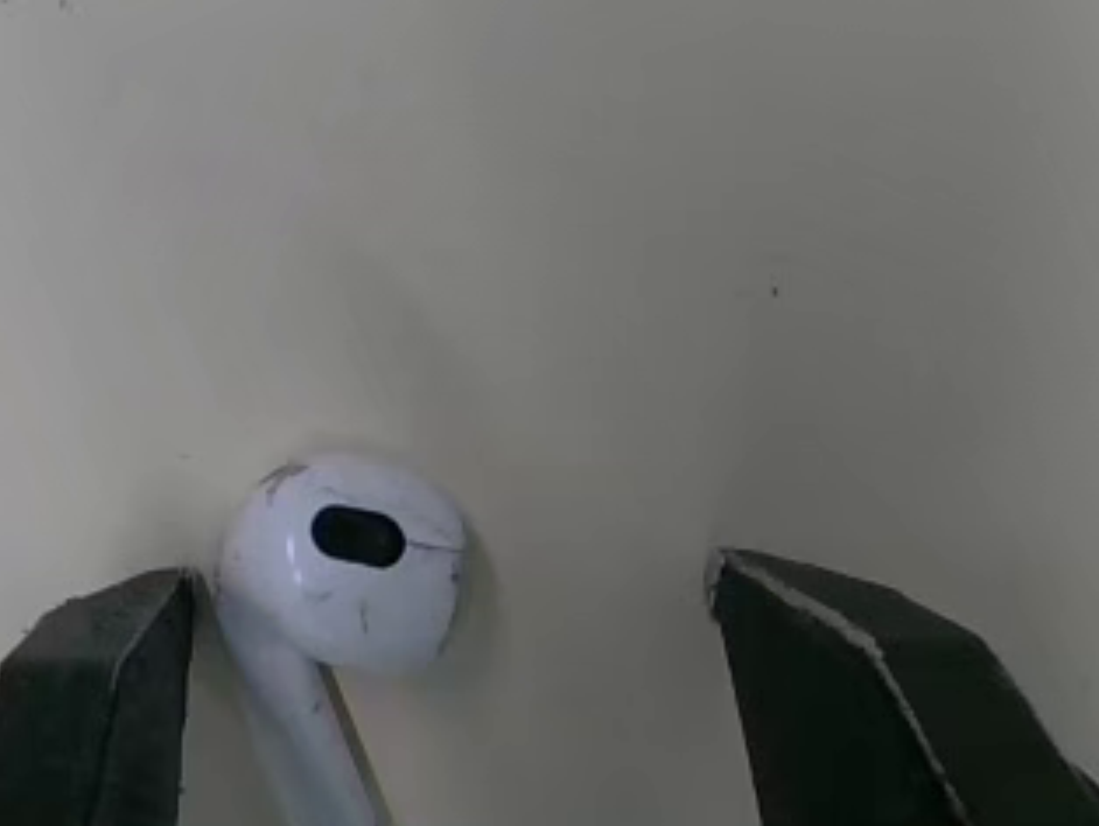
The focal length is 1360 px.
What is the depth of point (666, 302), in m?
0.100
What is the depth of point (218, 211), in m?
0.099
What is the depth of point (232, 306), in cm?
10.0
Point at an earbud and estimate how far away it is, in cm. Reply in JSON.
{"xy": [348, 551], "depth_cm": 9.7}
